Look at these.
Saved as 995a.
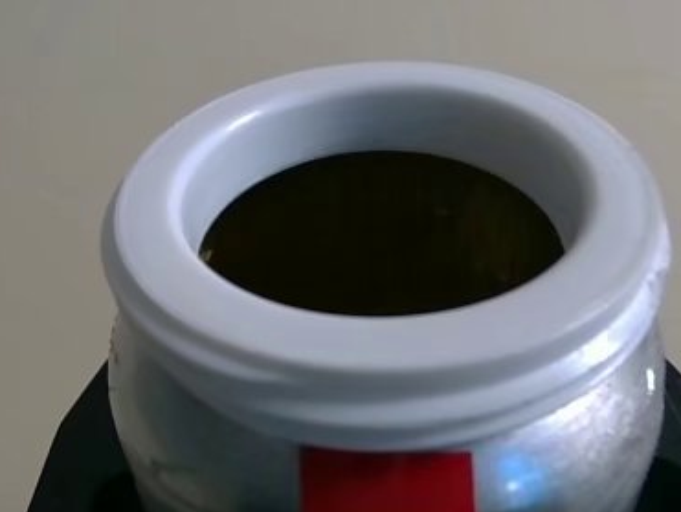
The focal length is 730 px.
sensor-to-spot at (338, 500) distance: 2.5 in
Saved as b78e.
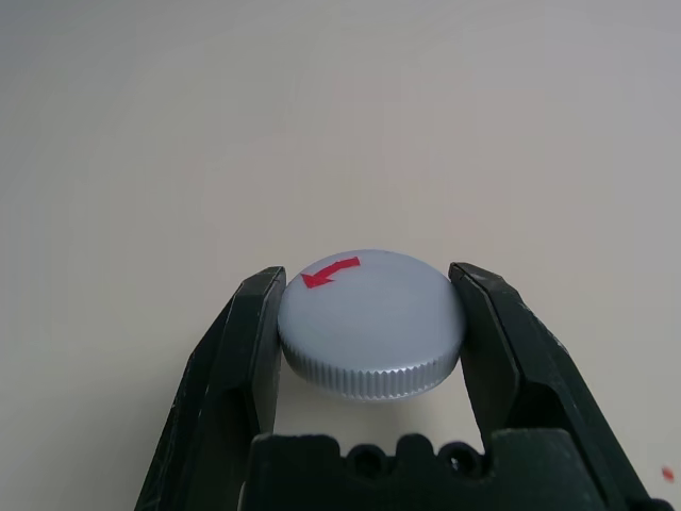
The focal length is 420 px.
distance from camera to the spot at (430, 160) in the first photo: 3.5 in
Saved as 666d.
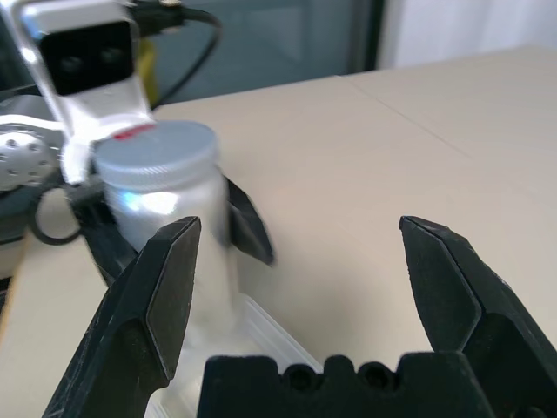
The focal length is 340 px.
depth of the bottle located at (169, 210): 5.8 in
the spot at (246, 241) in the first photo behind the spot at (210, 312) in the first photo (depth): 1.3 in
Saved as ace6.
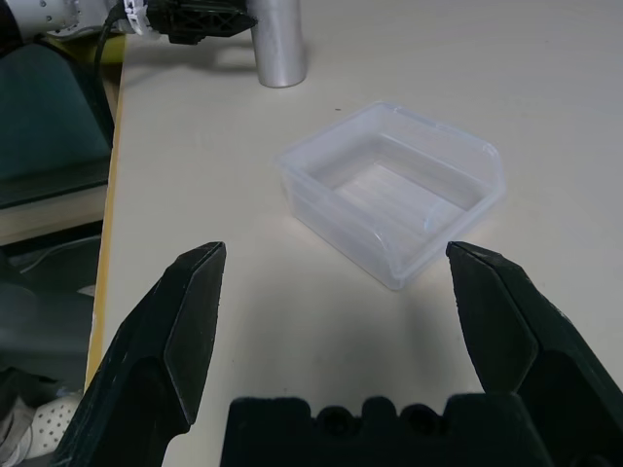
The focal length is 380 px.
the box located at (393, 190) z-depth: 10.3 in
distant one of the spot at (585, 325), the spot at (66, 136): the spot at (66, 136)
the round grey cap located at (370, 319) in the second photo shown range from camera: 4.2 in
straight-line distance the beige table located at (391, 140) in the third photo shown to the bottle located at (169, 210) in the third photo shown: 19.2 in
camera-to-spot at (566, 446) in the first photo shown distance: 2.7 in
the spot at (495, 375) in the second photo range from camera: 3.6 in
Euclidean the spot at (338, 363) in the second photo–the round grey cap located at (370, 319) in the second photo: 0.6 in
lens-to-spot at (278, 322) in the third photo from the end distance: 4.3 in
